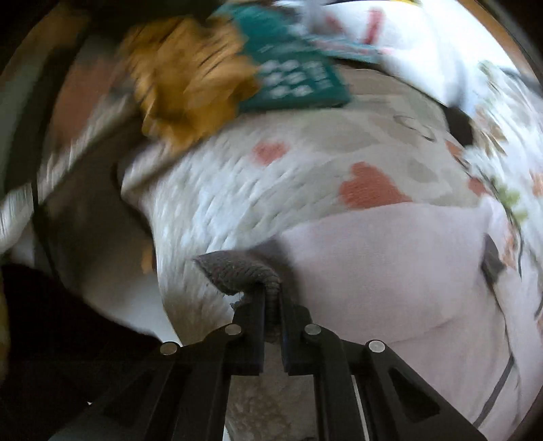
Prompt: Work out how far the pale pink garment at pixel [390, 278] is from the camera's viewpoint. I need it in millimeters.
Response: About 143 mm from the camera.

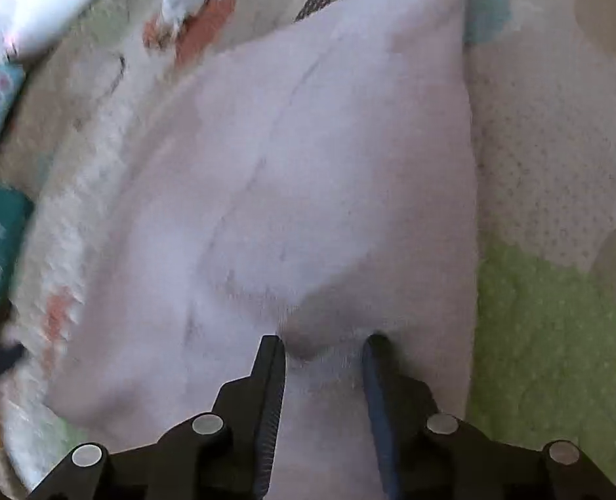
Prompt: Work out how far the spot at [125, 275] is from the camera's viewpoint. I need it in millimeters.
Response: About 193 mm from the camera.

